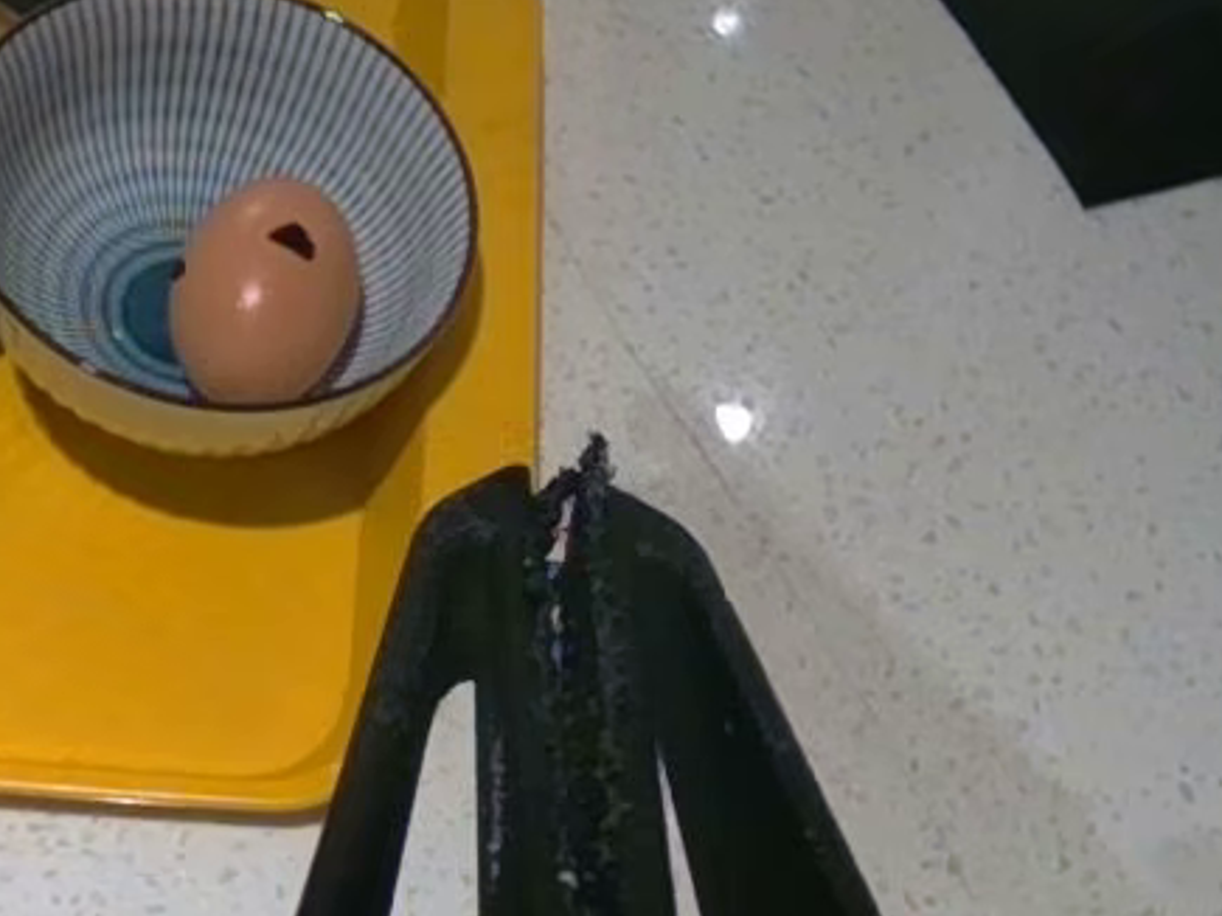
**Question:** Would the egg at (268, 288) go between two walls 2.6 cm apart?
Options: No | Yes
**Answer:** No

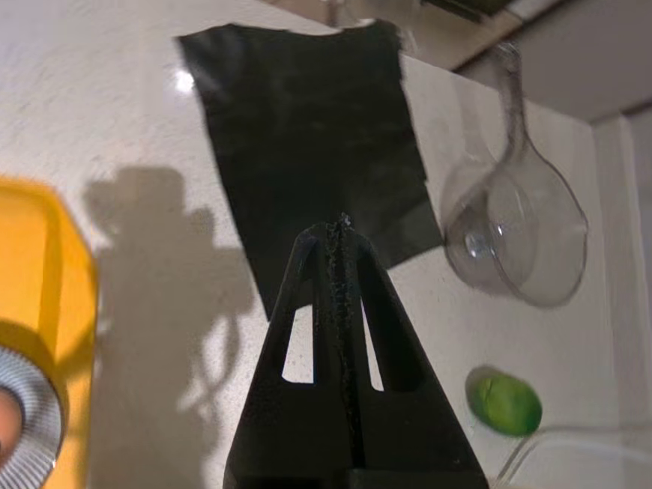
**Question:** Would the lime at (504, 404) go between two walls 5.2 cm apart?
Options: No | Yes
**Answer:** No

